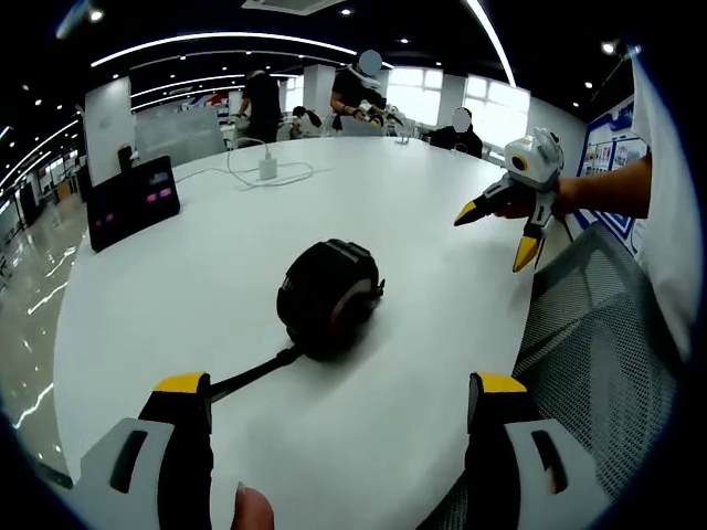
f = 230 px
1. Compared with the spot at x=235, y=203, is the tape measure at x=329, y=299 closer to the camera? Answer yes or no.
Yes
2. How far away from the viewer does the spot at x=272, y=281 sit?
26.7 centimeters
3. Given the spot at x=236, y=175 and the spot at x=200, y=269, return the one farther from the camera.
The spot at x=236, y=175
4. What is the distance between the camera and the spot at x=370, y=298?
19.9 centimeters
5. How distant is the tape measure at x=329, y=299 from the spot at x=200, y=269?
22.1 centimeters
